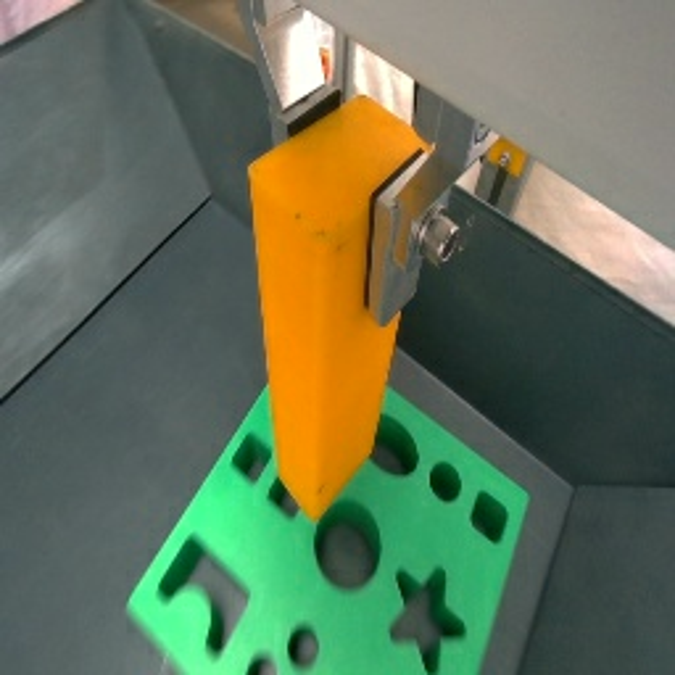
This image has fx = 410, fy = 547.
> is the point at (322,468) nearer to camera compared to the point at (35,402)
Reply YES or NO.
YES
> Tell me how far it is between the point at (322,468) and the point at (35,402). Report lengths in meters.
I'd say 0.374 m.
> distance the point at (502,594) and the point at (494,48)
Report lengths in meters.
Somewhere around 0.373 m.
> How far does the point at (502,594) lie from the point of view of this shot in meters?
I'd estimate 0.354 m.
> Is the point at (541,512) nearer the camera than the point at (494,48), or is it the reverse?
The point at (494,48) is closest.
